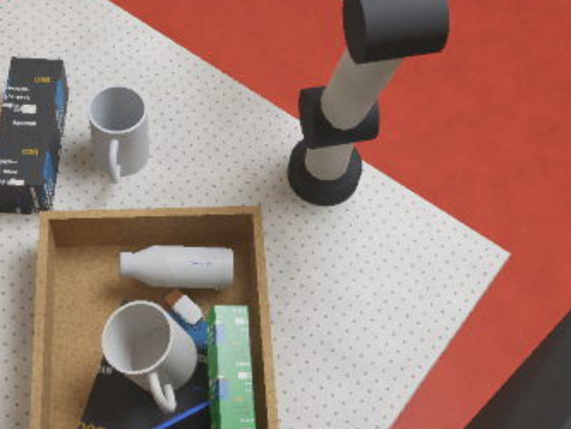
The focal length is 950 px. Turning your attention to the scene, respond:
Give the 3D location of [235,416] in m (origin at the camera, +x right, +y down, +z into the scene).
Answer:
(-0.051, 0.209, 0.985)

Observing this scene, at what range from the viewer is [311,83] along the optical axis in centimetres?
237.0

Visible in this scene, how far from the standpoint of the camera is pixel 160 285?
3.610 feet

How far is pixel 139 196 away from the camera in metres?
1.20

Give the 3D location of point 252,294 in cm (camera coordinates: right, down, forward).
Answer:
(-3.9, 9.6, 114.5)

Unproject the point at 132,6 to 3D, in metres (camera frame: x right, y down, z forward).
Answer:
(-0.391, -0.534, 2.439)

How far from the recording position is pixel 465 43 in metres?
2.48

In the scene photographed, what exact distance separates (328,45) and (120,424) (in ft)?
5.13

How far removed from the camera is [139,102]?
1.17m

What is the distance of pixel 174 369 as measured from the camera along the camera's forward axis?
3.323ft

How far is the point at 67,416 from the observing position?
1053 mm

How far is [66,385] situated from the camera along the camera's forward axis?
3.513ft

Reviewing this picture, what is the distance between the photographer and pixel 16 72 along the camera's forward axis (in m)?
1.19
